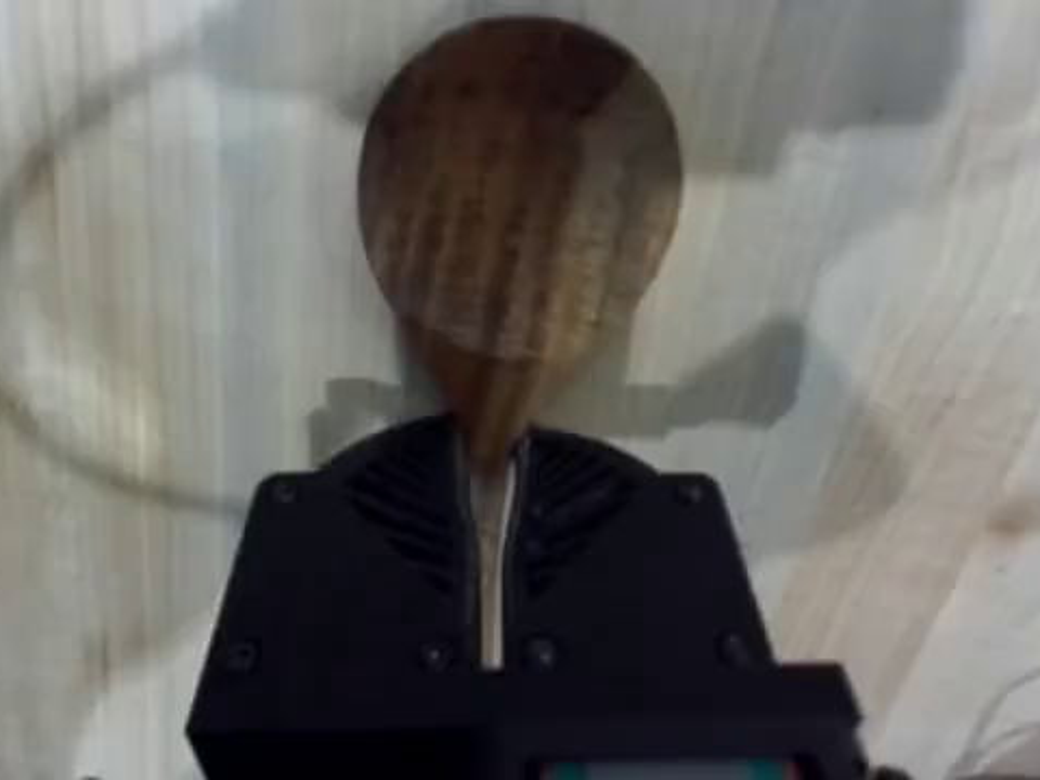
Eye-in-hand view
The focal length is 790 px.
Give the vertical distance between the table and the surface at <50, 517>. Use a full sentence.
Measured up from the table, the surface at <50, 517> is at 0.0 centimetres.
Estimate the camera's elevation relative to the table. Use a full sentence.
The camera is 18.5 centimetres above the table.
